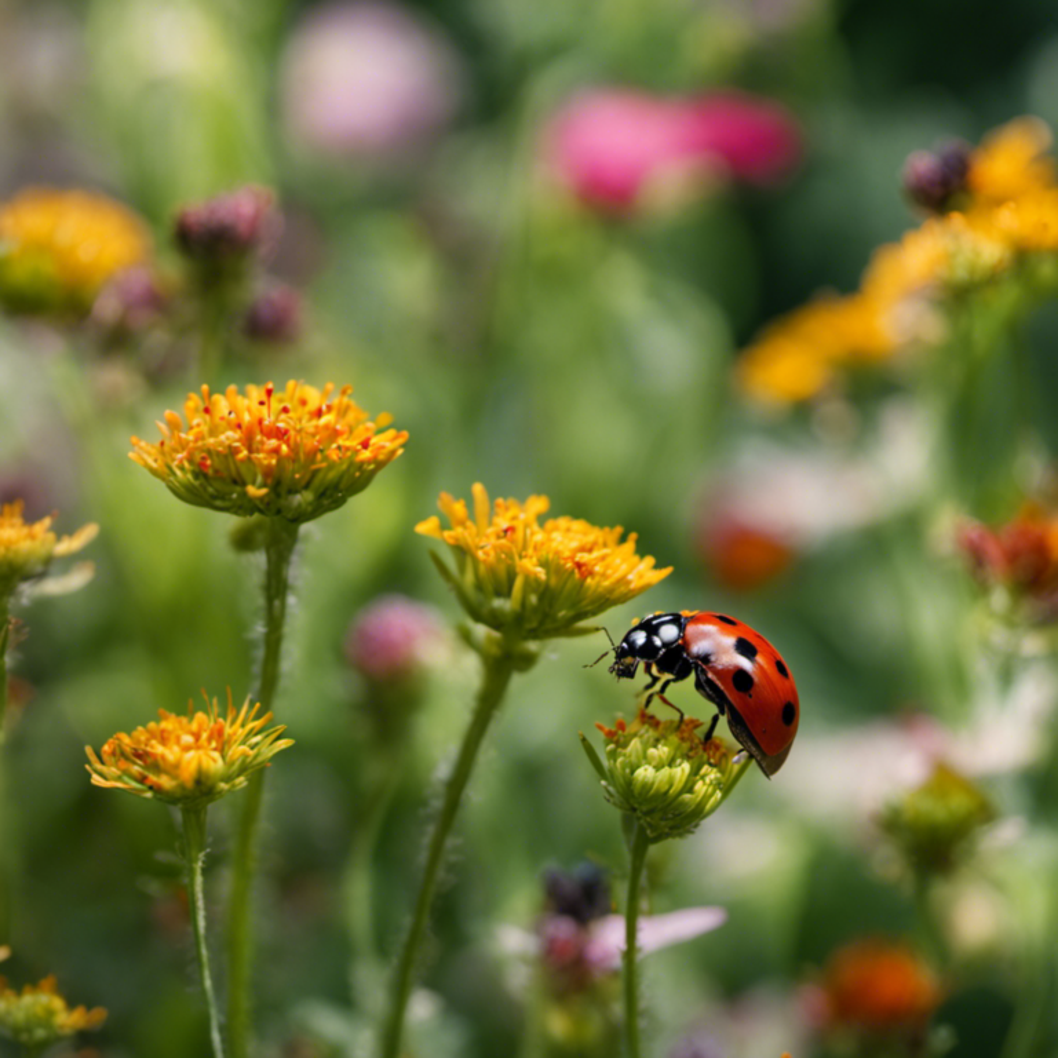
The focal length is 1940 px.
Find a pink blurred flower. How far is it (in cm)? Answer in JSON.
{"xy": [666, 143], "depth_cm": 14.8}
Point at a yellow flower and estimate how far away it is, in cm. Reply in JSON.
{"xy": [270, 449], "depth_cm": 6.3}
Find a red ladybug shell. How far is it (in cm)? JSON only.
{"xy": [745, 685], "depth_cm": 7.2}
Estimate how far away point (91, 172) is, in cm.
18.8
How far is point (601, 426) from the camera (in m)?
0.135
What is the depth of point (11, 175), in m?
0.182
